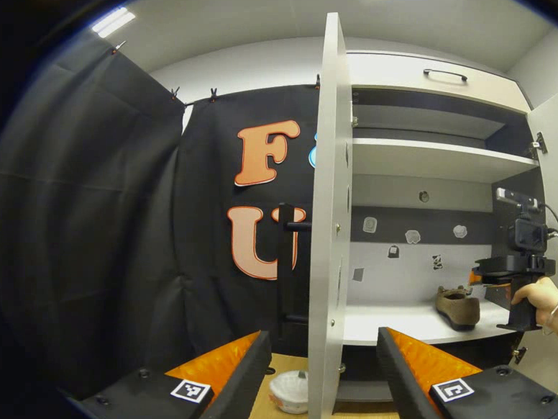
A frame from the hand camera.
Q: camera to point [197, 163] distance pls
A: 105.2 centimetres
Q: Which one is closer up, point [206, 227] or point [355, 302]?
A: point [355, 302]
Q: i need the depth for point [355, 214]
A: 61.5 centimetres
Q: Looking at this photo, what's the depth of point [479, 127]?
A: 44.5 centimetres
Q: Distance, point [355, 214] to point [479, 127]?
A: 50.8 centimetres
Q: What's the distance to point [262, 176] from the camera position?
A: 96.4 centimetres
